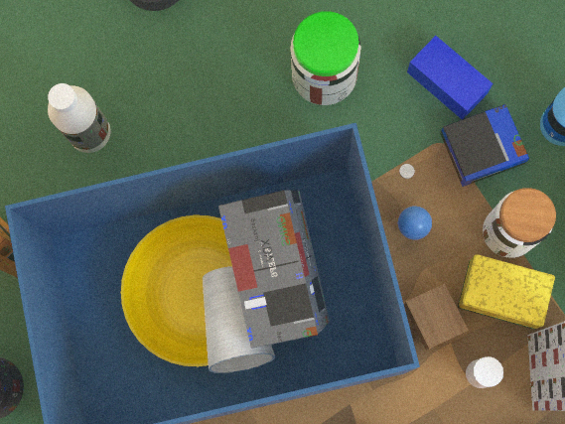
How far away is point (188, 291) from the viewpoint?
116.0 cm

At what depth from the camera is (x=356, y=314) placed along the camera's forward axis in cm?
115.3

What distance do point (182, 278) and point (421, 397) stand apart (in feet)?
1.027

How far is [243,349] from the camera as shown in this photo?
1032 millimetres

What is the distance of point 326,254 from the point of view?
3.833 ft

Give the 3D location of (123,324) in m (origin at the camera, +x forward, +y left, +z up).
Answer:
(1.158, 0.190, -0.134)

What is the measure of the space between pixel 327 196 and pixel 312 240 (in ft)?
0.189

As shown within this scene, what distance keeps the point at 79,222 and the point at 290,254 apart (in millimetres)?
287

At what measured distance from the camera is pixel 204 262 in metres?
1.166

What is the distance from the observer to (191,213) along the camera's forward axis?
118.3 centimetres

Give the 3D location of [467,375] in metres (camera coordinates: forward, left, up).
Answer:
(1.129, -0.212, -0.188)

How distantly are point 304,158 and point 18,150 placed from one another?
14.64 inches

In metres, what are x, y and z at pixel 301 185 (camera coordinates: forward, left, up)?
(1.187, -0.023, 0.033)

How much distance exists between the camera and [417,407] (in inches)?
44.57

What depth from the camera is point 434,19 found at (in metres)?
1.229

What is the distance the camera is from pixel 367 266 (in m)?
1.164
